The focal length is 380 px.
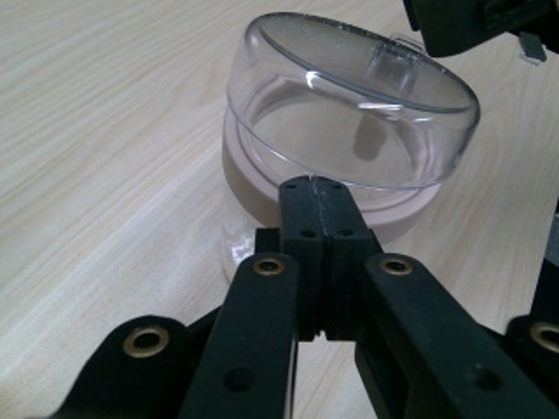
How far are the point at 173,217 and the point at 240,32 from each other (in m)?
0.197

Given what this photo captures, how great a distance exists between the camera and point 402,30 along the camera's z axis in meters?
0.370

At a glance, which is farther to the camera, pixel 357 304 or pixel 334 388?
pixel 334 388

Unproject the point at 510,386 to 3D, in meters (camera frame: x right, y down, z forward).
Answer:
(0.029, 0.022, 0.047)

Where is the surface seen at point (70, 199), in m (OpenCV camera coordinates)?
(-0.116, -0.005, 0.211)

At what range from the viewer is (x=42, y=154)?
226mm

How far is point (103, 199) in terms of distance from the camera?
0.213 m

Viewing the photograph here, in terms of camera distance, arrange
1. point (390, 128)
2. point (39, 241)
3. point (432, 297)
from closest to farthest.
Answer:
point (432, 297), point (390, 128), point (39, 241)

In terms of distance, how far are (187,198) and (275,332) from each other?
6.86 inches

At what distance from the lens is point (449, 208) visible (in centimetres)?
24.6

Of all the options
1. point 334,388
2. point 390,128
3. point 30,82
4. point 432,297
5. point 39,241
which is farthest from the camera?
point 30,82

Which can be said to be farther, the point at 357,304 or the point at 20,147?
the point at 20,147

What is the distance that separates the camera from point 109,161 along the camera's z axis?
22.9 centimetres

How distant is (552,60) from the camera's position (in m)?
0.379

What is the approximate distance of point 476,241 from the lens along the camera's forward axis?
233mm

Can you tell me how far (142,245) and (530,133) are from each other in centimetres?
30.6

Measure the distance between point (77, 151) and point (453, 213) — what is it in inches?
9.42

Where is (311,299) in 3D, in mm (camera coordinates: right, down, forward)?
(7, 20, 84)

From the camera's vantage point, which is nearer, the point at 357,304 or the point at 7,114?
the point at 357,304

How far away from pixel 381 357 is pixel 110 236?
17.1cm

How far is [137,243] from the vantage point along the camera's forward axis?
0.660ft

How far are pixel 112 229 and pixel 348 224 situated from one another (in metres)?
0.157

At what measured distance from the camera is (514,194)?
0.261m
